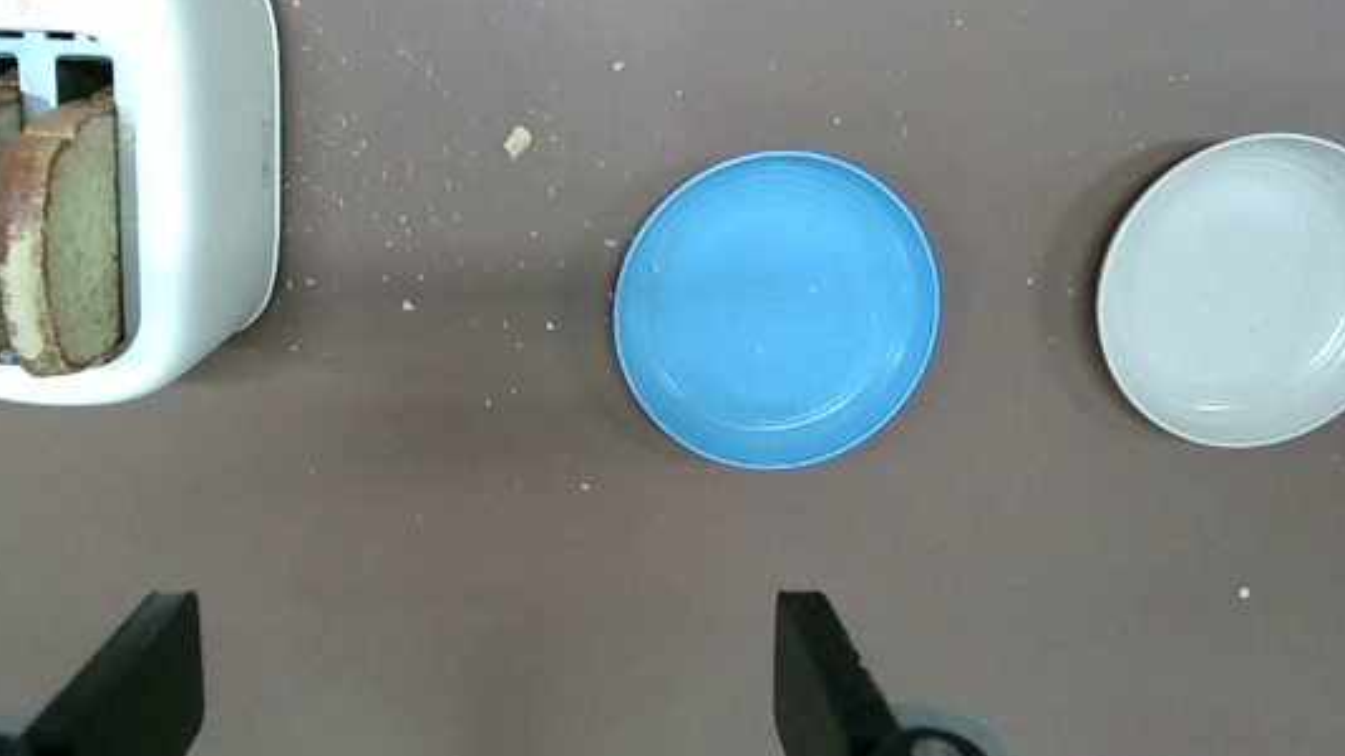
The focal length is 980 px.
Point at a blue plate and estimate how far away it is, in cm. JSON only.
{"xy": [777, 318], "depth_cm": 60.9}
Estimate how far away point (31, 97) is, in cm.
42.8
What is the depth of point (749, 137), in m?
0.594
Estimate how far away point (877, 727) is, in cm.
11.4
